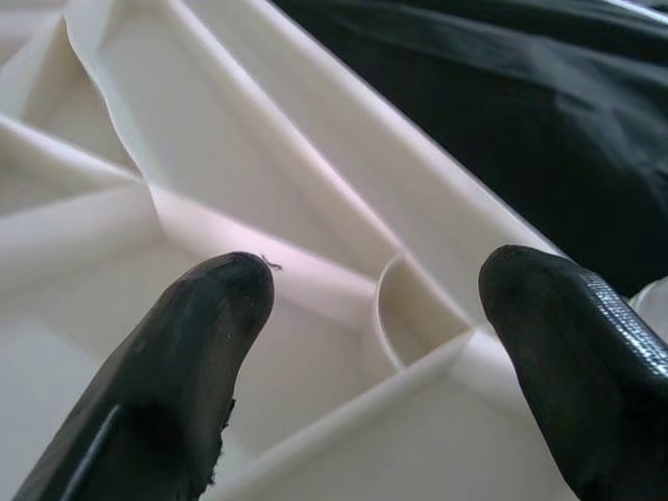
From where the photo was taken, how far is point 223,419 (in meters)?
0.077

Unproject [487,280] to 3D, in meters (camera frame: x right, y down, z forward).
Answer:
(0.034, 0.007, 0.097)

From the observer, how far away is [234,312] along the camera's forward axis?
0.262ft

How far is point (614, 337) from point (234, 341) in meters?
0.062

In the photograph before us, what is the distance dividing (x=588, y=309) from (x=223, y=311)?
0.197ft

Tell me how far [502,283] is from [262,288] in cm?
5.2

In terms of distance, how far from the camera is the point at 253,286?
0.090 metres

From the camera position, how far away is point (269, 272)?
0.102 metres

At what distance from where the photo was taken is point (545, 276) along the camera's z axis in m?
0.077

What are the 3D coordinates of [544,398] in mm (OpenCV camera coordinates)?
(36, 26, 74)

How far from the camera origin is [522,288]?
0.272ft

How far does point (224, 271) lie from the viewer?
0.083m

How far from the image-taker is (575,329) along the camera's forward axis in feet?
0.216

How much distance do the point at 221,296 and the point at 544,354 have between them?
5.7 cm

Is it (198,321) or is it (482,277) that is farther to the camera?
(482,277)

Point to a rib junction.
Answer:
(418, 312)
